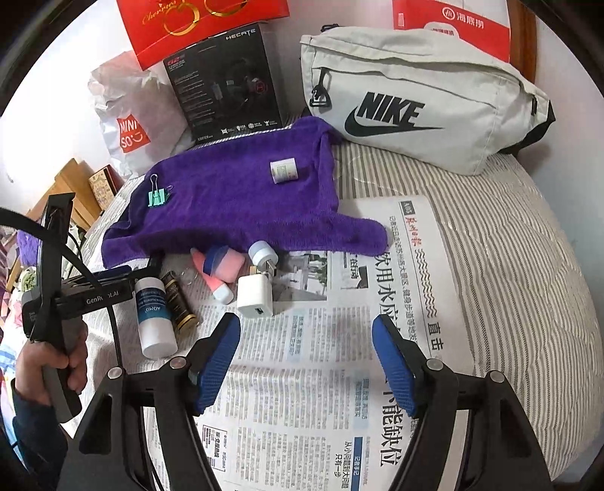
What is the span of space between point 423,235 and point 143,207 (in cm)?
41.3

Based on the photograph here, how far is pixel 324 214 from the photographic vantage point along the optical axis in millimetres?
199

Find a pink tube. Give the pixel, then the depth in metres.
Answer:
(215, 285), 0.209 metres

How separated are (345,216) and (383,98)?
0.646 ft

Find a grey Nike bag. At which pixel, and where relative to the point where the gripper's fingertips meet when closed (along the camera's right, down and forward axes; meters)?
(423, 102), offset (0.147, -0.234, 0.091)

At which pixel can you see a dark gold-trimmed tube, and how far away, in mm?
[179, 304], 203 mm

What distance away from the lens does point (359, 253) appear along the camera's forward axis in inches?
8.42

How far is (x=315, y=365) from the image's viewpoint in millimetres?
159

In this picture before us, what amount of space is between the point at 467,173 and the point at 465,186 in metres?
0.03

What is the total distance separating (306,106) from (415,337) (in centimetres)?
50.3

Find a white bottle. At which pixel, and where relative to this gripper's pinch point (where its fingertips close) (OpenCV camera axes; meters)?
(155, 317), offset (-0.138, 0.018, 0.044)

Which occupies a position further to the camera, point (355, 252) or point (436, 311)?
point (355, 252)

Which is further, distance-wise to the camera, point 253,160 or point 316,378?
point 253,160

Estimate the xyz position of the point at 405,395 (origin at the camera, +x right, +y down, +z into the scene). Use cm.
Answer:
(3.5, 4.9, 6.7)

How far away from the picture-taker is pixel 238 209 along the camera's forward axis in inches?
10.94

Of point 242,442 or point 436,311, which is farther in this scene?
point 436,311

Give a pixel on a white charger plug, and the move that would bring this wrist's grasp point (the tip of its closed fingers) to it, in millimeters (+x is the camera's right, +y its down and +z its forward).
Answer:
[256,295], offset (-41, -7, 50)

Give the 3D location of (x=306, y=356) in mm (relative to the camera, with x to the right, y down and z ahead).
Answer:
(0, 75, 166)

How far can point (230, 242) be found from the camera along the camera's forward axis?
228 millimetres

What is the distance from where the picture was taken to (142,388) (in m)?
0.06

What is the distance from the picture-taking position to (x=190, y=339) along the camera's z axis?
0.19 metres

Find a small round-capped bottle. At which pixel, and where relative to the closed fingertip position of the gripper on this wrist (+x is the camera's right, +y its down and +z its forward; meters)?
(263,255), offset (-0.040, -0.038, 0.079)

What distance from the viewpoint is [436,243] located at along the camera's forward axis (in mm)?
201
